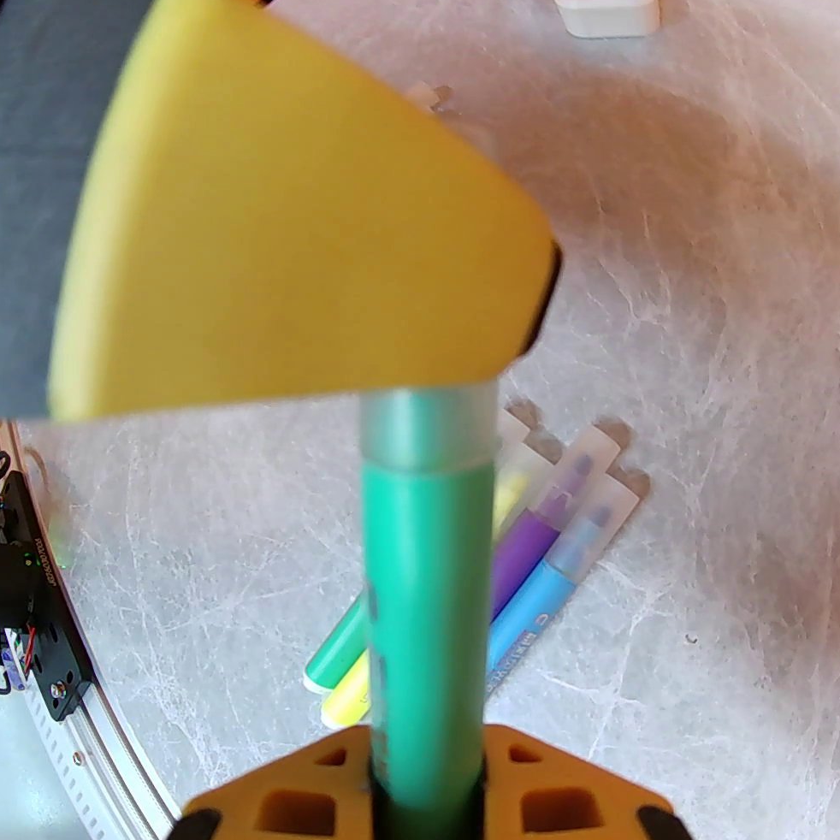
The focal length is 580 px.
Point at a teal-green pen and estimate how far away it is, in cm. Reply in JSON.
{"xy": [428, 441], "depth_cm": 5.4}
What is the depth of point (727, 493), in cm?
17.1
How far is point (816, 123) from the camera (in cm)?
17.3
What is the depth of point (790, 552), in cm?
15.7
